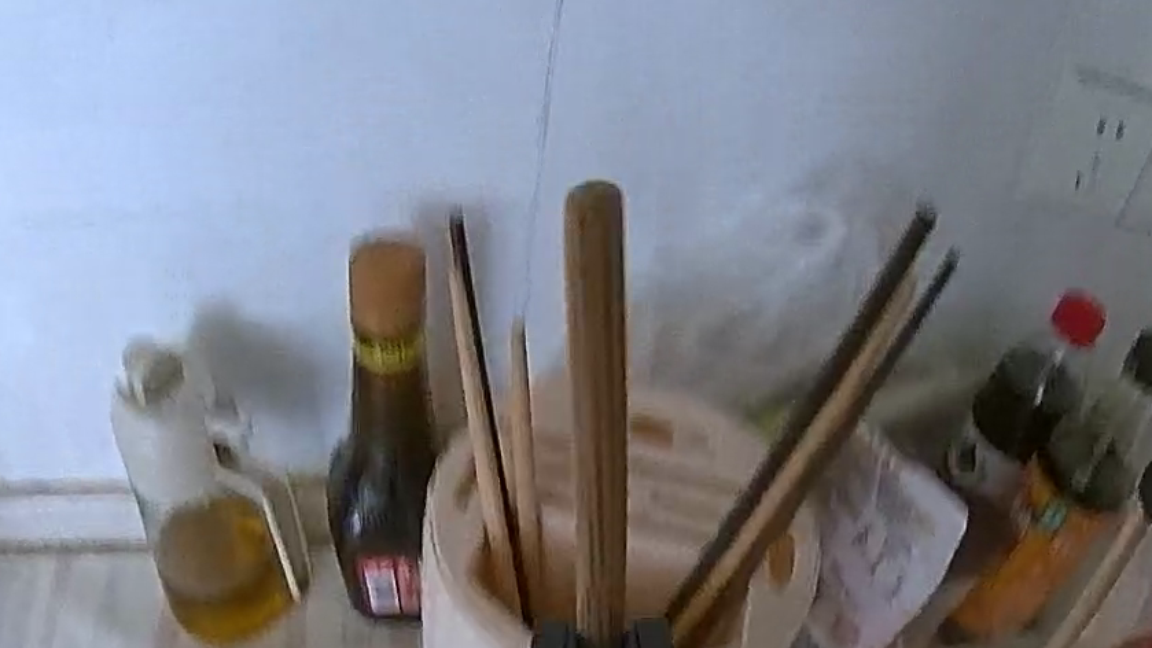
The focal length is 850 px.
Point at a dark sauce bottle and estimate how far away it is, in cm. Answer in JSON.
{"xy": [381, 450], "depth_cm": 38.0}
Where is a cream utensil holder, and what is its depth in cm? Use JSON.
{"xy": [471, 588], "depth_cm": 27.8}
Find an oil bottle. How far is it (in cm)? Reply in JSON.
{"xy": [216, 536], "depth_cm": 38.7}
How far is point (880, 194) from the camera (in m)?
0.401
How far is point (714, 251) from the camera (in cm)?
41.0
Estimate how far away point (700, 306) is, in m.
0.413
